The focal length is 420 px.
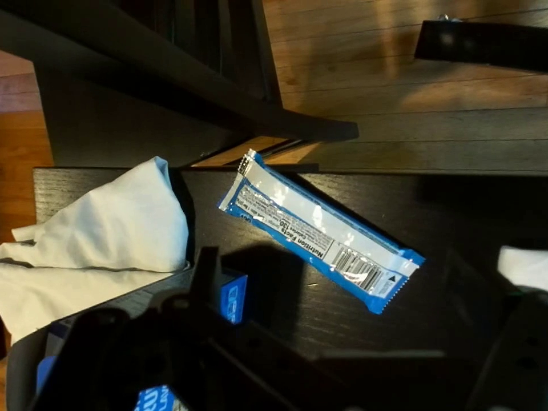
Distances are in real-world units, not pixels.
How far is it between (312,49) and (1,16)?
0.952m

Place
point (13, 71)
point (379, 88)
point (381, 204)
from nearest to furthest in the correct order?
point (381, 204) → point (379, 88) → point (13, 71)

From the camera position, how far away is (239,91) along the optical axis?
1.510 ft

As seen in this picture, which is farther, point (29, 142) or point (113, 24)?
point (29, 142)

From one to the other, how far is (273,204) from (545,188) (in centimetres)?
16.6

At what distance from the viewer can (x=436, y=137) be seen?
0.975 m

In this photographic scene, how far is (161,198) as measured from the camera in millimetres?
333

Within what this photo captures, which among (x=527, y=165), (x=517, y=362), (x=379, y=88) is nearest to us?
(x=517, y=362)

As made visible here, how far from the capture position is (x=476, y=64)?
0.928 metres

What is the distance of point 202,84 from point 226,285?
17.9cm

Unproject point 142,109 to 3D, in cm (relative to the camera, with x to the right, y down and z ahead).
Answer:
(-22.8, -16.6, 72.2)

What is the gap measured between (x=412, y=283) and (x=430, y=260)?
0.020 m

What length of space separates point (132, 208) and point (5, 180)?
1.517 meters

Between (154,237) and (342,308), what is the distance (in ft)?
0.520

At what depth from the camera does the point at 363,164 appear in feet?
3.430

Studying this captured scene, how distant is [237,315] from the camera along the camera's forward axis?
0.324m

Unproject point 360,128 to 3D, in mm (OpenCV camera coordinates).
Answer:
(211, -190, 1039)

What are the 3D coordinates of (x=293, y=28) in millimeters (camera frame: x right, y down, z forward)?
(48, -452, 1076)

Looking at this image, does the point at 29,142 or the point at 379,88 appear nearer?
the point at 379,88

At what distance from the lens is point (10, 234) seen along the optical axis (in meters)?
1.586

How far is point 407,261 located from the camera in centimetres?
27.6

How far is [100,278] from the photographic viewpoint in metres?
0.349
